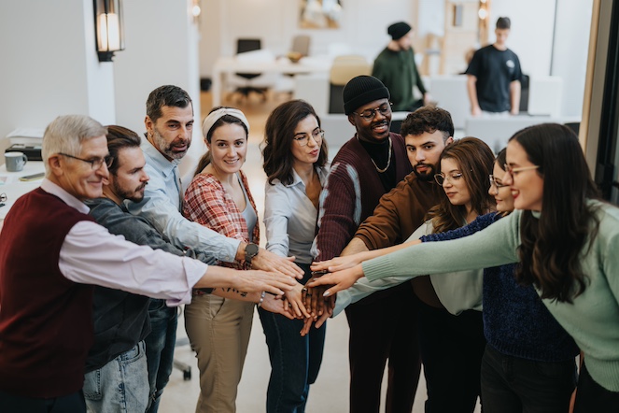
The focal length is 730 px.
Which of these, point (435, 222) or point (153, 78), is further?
point (153, 78)

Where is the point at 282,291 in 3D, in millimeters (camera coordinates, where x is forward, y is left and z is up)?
(2484, 92, -288)

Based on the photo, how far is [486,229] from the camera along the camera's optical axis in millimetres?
2023

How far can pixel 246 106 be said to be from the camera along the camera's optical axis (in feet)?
44.7

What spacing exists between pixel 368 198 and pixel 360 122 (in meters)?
0.29

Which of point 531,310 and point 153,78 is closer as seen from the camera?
point 531,310

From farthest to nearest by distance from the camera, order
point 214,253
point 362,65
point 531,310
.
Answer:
point 362,65 → point 214,253 → point 531,310

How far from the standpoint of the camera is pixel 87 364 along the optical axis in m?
2.04

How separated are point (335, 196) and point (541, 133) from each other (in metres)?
1.00

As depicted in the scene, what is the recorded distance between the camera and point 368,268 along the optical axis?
2264 millimetres

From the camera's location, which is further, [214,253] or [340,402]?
[340,402]

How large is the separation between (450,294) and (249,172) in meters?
6.23

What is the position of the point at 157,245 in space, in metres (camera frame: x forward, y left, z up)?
(2.13, 0.44, -0.11)

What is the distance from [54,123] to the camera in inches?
74.6

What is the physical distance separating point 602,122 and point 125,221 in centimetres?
277

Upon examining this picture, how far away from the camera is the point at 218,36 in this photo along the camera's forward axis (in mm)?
15242

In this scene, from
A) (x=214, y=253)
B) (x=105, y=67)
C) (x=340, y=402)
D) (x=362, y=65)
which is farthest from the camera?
(x=362, y=65)

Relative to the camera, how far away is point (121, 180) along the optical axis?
2.23 m

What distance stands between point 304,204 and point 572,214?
4.04ft

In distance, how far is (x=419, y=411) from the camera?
3469 mm

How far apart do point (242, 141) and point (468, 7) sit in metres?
11.8

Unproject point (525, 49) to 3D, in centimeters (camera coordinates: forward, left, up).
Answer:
(1184, -350, 255)

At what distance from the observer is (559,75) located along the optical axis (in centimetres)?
1088
